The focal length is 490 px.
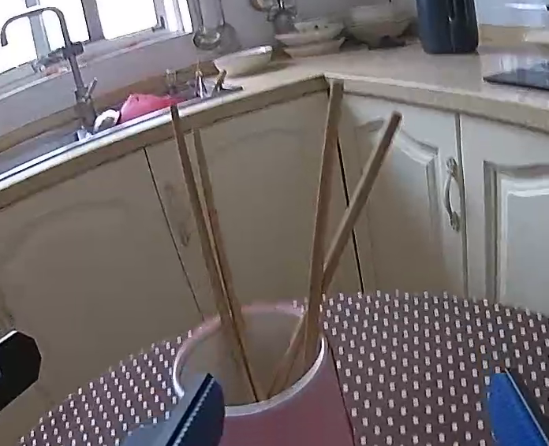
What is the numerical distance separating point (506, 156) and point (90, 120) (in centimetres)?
108.7

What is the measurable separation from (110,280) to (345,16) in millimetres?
1112

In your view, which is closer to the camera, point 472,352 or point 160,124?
point 472,352

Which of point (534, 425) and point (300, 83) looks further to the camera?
point (300, 83)

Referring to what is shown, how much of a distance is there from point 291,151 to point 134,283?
459 mm

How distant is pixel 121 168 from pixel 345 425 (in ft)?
2.69

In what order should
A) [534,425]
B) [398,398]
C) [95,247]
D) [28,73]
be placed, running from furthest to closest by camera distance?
1. [28,73]
2. [95,247]
3. [398,398]
4. [534,425]

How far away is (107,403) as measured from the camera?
1.281 feet

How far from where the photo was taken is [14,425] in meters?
1.00

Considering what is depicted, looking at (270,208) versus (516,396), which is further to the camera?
(270,208)

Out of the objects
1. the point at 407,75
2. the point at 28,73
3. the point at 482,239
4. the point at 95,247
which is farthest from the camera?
the point at 28,73

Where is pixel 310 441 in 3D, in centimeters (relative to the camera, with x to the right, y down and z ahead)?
(1.5, 10.8, 22.3)

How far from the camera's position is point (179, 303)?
1106mm

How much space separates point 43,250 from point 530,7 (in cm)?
135.3

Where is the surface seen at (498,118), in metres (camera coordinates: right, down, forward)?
(0.328, -0.161, 0.658)

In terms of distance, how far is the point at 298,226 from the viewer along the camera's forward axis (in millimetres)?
1179

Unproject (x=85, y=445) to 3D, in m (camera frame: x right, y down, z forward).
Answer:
(-0.161, 0.176, 0.348)

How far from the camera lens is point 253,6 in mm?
1526

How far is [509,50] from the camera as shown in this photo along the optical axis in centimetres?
102.2

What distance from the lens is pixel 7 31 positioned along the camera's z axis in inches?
41.46

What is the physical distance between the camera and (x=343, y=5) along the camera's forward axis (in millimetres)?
1635

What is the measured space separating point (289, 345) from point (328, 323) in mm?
165

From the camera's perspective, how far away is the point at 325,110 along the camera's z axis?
1109mm
